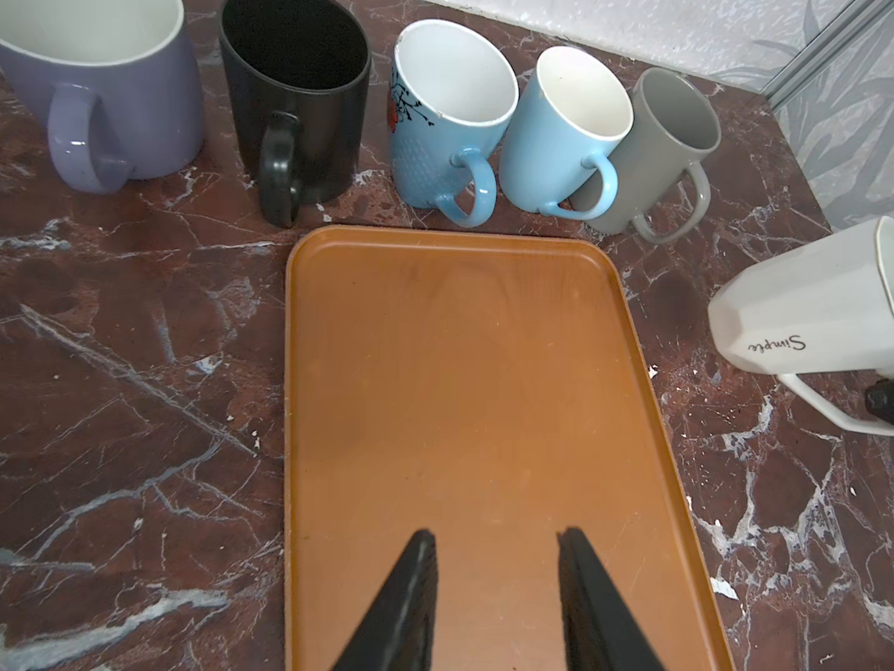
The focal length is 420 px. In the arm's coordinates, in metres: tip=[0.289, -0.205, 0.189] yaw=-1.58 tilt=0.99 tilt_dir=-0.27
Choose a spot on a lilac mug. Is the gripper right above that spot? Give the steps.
Lilac mug: pixel (93, 68)
Spot straight below the gripper: (377, 551)
Gap right in the image ≈ -0.169 m
Gap up in the image ≈ 0.191 m
Image right, in the arm's axes = (cos(yaw), sin(yaw)) = (cos(-1.58), sin(-1.58)) = (-0.009, -1.000)
Image up, in the arm's axes = (-sin(yaw), cos(yaw)) = (1.000, -0.009)
Move = gap right · image right + gap up · image up = -0.169 · (-0.009, -1.000) + 0.191 · (1.000, -0.009) = (0.193, 0.167) m
New position = tip + move = (0.289, -0.205) + (0.193, 0.167) = (0.482, -0.038) m
Length of the move = √(0.193² + 0.167²) = 0.255 m
Lined up (within 0.02 m)? 0.255 ≥ 0.02, so no
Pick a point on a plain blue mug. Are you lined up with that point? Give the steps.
Plain blue mug: pixel (563, 126)
Spot straight below the gripper: (377, 551)
Gap right in the image ≈ 0.082 m
Gap up in the image ≈ 0.245 m
Image right, in the arm's axes = (cos(yaw), sin(yaw)) = (cos(-1.58), sin(-1.58)) = (-0.009, -1.000)
Image up, in the arm's axes = (-sin(yaw), cos(yaw)) = (1.000, -0.009)
Move = gap right · image right + gap up · image up = 0.082 · (-0.009, -1.000) + 0.245 · (1.000, -0.009) = (0.244, -0.084) m
New position = tip + move = (0.289, -0.205) + (0.244, -0.084) = (0.533, -0.289) m
Length of the move = √(0.244² + (-0.084)²) = 0.258 m
Lined up (within 0.02 m)? 0.258 ≥ 0.02, so no
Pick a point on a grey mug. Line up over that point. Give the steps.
Grey mug: pixel (661, 147)
Spot straight below the gripper: (377, 551)
Gap right in the image ≈ 0.166 m
Gap up in the image ≈ 0.257 m
Image right, in the arm's axes = (cos(yaw), sin(yaw)) = (cos(-1.58), sin(-1.58)) = (-0.009, -1.000)
Image up, in the arm's axes = (-sin(yaw), cos(yaw)) = (1.000, -0.009)
Move = gap right · image right + gap up · image up = 0.166 · (-0.009, -1.000) + 0.257 · (1.000, -0.009) = (0.256, -0.168) m
New position = tip + move = (0.289, -0.205) + (0.256, -0.168) = (0.545, -0.373) m
Length of the move = √(0.256² + (-0.168)²) = 0.306 m
Lined up before moving (within 0.02 m)? 0.306 ≥ 0.02, so no
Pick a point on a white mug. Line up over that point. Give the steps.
White mug: pixel (823, 302)
Spot straight below the gripper: (377, 551)
Gap right in the image ≈ 0.224 m
Gap up in the image ≈ 0.122 m
Image right, in the arm's axes = (cos(yaw), sin(yaw)) = (cos(-1.58), sin(-1.58)) = (-0.009, -1.000)
Image up, in the arm's axes = (-sin(yaw), cos(yaw)) = (1.000, -0.009)
Move = gap right · image right + gap up · image up = 0.224 · (-0.009, -1.000) + 0.122 · (1.000, -0.009) = (0.120, -0.225) m
New position = tip + move = (0.289, -0.205) + (0.120, -0.225) = (0.409, -0.430) m
Length of the move = √(0.120² + (-0.225)²) = 0.255 m
Lined up before moving (within 0.02 m)? 0.255 ≥ 0.02, so no
